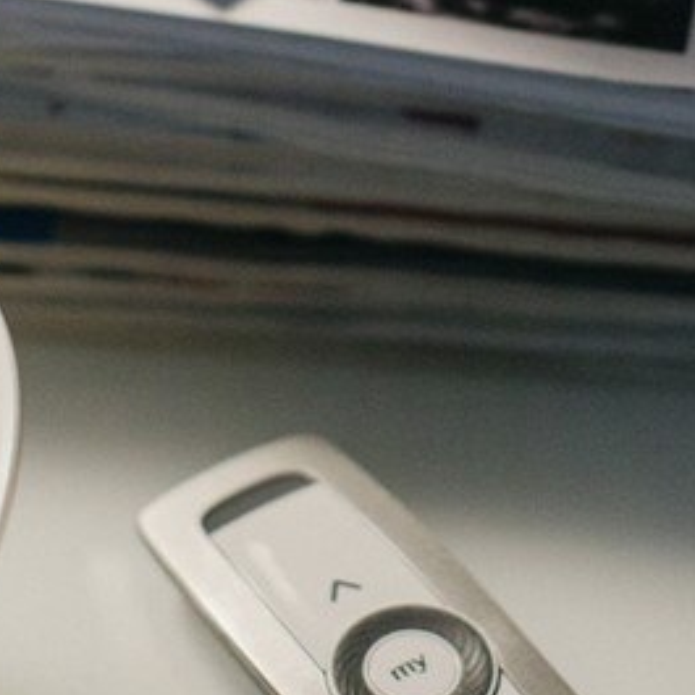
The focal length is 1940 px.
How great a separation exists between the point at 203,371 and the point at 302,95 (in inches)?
3.6

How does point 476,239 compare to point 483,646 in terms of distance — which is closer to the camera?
point 483,646

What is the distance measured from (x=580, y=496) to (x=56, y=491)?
14 centimetres

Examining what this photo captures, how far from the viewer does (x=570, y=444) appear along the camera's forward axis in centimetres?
54

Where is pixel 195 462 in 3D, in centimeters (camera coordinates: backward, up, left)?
(-54, -3, 4)

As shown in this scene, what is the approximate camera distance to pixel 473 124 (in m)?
0.52

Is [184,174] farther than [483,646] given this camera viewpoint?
Yes

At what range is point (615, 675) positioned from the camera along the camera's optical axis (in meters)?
0.48

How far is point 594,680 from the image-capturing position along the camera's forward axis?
1.58 ft

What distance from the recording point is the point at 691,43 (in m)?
0.50

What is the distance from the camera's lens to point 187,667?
486mm

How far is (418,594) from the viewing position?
18.7 inches

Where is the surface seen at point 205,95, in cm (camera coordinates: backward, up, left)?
(-52, 7, 4)

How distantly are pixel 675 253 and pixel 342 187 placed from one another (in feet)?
0.31

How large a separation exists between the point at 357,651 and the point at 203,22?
0.17 m

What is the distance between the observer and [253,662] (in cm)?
46

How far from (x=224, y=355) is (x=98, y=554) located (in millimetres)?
82

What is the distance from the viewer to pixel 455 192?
53cm

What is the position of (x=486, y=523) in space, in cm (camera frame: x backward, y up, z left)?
(-52, -5, -4)

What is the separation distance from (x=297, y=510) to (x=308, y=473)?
1 centimetres
